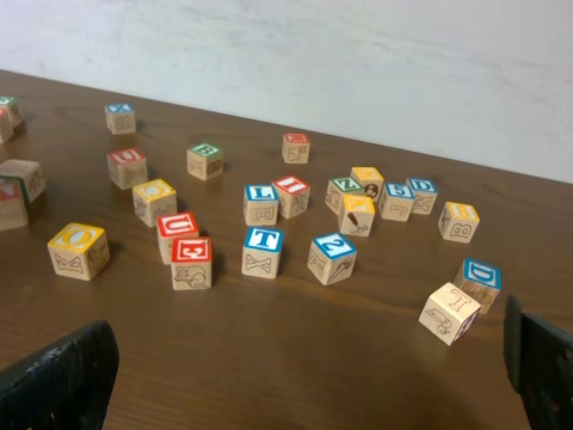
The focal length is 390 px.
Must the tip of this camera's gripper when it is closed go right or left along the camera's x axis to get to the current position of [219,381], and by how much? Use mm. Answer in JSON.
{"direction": "left", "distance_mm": 48}

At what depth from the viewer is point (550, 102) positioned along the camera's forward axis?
20.03 inches

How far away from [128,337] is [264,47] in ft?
1.43

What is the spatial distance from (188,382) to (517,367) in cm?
20.7

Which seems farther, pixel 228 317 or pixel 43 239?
pixel 43 239

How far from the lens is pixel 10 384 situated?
0.216 ft

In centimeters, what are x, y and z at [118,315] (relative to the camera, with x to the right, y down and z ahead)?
(-11.9, 7.2, 28.3)

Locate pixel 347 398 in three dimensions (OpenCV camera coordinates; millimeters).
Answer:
(40, 118, 247)

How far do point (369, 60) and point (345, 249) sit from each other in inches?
12.87

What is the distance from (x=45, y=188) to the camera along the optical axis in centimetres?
40.3

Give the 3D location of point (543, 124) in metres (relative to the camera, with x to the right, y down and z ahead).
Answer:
(0.365, -0.128, 0.526)

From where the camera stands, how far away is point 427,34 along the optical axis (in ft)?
1.63

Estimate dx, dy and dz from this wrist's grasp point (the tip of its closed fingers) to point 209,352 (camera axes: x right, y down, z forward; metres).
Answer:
(-0.057, 0.059, 0.171)

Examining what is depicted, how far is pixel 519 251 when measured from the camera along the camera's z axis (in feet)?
1.32

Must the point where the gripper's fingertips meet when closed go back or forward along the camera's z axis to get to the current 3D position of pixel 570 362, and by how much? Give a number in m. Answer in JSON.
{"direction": "back", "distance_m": 0.022}

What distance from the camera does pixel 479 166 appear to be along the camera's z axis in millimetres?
569

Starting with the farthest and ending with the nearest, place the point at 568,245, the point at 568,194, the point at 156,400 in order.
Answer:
the point at 568,194
the point at 568,245
the point at 156,400

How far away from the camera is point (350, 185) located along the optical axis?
16.22 inches

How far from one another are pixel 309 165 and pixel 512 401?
13.47 inches

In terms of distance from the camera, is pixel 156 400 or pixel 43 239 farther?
pixel 43 239

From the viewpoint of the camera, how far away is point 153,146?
50.3 centimetres

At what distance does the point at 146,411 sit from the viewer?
0.23 m

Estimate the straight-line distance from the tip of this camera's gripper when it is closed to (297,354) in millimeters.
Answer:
187

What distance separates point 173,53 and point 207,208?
1.019ft

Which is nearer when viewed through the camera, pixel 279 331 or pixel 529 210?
pixel 279 331

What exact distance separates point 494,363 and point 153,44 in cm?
59.5

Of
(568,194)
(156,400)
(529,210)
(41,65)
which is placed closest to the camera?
(156,400)
